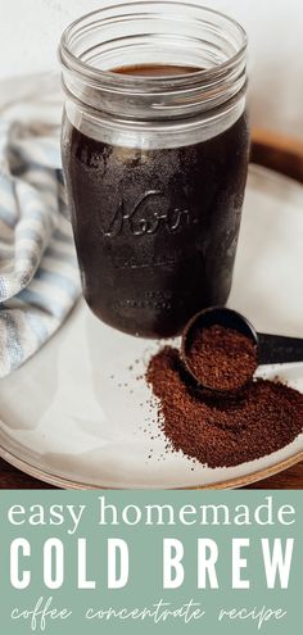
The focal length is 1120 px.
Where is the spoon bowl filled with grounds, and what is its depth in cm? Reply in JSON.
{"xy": [220, 349], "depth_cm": 53.3}
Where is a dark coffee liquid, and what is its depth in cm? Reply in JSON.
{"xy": [155, 223], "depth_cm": 50.0}
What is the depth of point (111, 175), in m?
0.489
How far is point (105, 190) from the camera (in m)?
0.495
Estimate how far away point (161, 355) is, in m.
0.541
